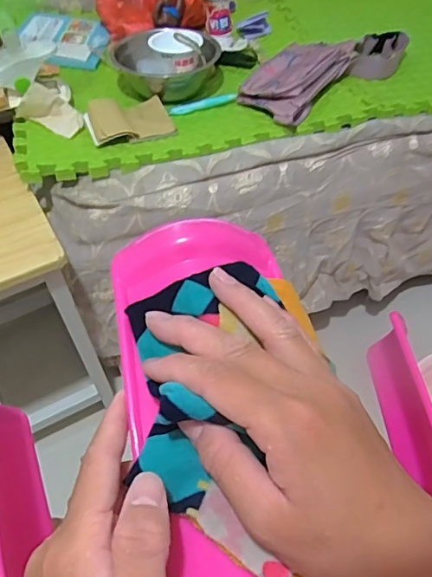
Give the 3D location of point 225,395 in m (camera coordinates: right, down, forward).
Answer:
(0.004, 0.044, 0.200)

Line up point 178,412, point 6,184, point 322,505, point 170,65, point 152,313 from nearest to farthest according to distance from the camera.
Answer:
point 322,505 < point 178,412 < point 152,313 < point 6,184 < point 170,65

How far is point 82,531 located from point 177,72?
0.852 metres

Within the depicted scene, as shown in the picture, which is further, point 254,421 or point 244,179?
point 244,179

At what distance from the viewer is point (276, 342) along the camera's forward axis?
22.9 cm

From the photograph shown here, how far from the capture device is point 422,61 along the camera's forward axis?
100.3cm

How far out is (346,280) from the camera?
1.011 metres

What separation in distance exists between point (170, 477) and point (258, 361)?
0.214 ft

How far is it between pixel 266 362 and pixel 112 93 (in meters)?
0.861

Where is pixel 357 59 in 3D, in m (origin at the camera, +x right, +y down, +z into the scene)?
(0.266, -0.427, 0.940)

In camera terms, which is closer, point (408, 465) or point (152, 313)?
point (152, 313)

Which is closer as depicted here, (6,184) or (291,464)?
(291,464)

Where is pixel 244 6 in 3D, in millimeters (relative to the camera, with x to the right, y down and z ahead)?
(69, -660, 1200)

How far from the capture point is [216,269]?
25.2 centimetres

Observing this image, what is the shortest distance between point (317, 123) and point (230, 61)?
0.930 ft

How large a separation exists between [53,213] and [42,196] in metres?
0.067

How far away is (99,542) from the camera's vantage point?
181 millimetres

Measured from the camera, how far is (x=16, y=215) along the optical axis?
0.723m

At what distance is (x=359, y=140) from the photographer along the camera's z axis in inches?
32.90

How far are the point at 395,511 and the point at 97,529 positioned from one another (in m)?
0.115

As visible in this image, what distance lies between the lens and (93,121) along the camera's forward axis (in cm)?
82.6

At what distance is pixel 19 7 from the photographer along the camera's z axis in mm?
1119

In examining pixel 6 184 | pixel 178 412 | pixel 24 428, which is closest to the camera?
pixel 178 412
